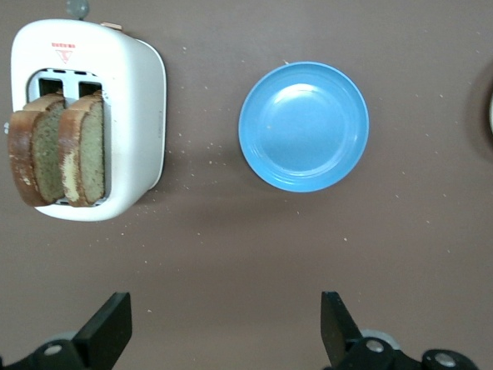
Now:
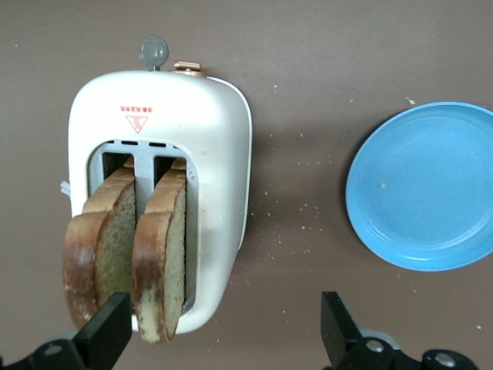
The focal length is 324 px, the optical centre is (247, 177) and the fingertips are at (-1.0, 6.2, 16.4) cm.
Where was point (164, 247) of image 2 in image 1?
[79, 128]
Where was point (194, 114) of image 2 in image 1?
[106, 50]
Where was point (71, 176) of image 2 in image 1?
[13, 94]
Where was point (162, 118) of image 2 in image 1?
[83, 53]
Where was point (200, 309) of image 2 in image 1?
[114, 198]
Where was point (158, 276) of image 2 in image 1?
[75, 145]
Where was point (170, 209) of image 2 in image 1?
[86, 110]
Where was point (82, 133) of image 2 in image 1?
[22, 62]
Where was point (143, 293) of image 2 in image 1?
[65, 157]
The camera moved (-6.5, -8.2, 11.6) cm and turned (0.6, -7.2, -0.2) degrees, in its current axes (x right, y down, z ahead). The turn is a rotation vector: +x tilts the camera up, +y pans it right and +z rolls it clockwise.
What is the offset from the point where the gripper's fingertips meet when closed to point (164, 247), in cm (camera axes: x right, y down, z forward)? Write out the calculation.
Match in image 1: (79, 128)
Lens distortion: small
Corrected for the turn = (79, 128) rotated by (-0.6, 7.2, 0.2) degrees = (128, 134)
Disparity in y = 134 - 247 = -113 px
Pixels from centre = 134 - 177 = -43 px
Depth = (focal length · move down - pixels from centre · move ahead) / disparity = (324 · (-8.2) - (-43) · 11.6) / (-113) = (-2656.8 - (-498.8)) / (-113) = -2158 / (-113) = 19.1 cm
Right of the camera = (x - centre x) · depth / focal length = (164 - 247) · 19.1 / 324 = -4.9 cm
Down from the camera = (y - centre y) · depth / focal length = (247 - 177) · 19.1 / 324 = 4.1 cm
Offset = (right, down, depth) - fingertips = (-4.9, 4.1, 19.1) - (-1.0, 6.2, 16.4) = (-3.9, -2.1, 2.7) cm
Between the fingers? no
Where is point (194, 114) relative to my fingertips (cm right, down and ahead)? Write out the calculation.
Match in image 1: (106, 50)
Lens distortion: small
Corrected for the turn = (106, 50) rotated by (-0.6, 7.2, 0.2) degrees = (153, 59)
Disparity in y = 59 - 114 = -55 px
Pixels from centre = 59 - 177 = -118 px
Depth = (focal length · move down - pixels from centre · move ahead) / disparity = (324 · (-8.2) - (-118) · 11.6) / (-55) = (-2656.8 - (-1368.8)) / (-55) = -1288 / (-55) = 23.4 cm
Right of the camera = (x - centre x) · depth / focal length = (194 - 247) · 23.4 / 324 = -3.8 cm
Down from the camera = (y - centre y) · depth / focal length = (114 - 177) · 23.4 / 324 = -4.5 cm
Offset = (right, down, depth) - fingertips = (-3.8, -4.5, 23.4) - (-1.0, 6.2, 16.4) = (-2.8, -10.7, 7.0) cm
Between the fingers? no
